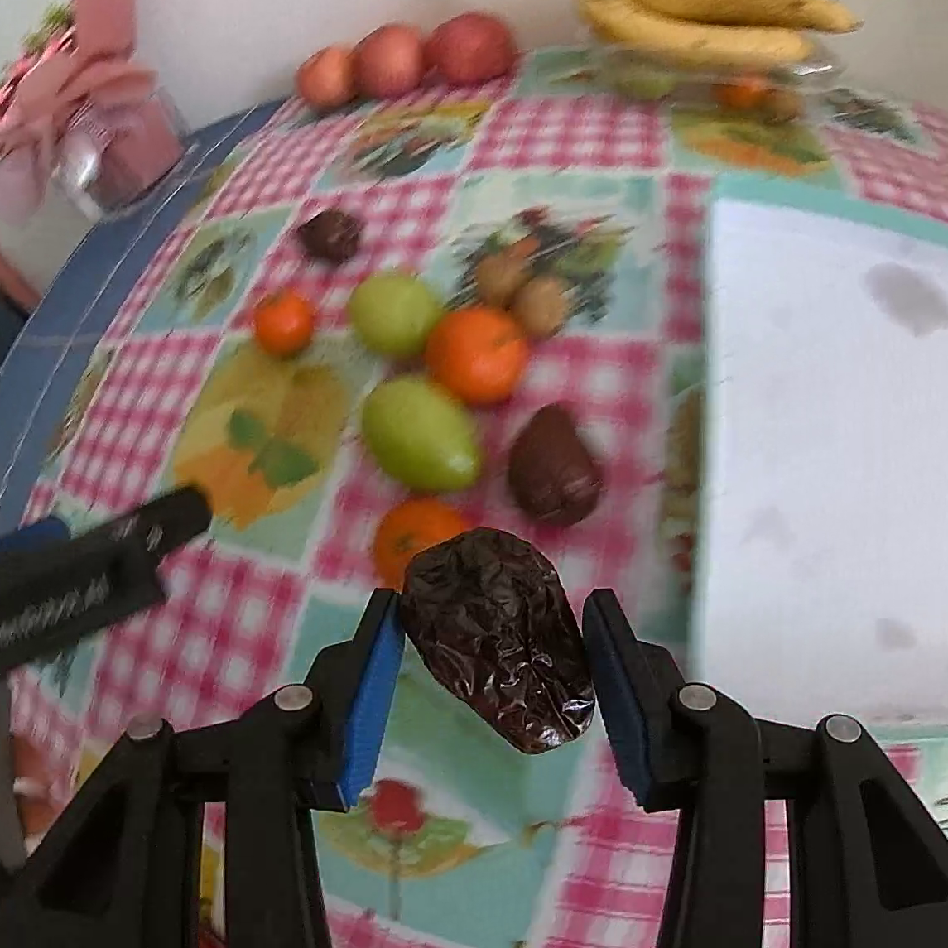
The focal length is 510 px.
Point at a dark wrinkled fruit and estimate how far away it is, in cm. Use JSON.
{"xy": [483, 607], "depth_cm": 9.9}
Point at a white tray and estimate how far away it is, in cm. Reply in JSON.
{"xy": [888, 342], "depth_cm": 17.3}
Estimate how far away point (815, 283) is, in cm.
19.3
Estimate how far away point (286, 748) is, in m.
0.06
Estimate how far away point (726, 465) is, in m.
0.17
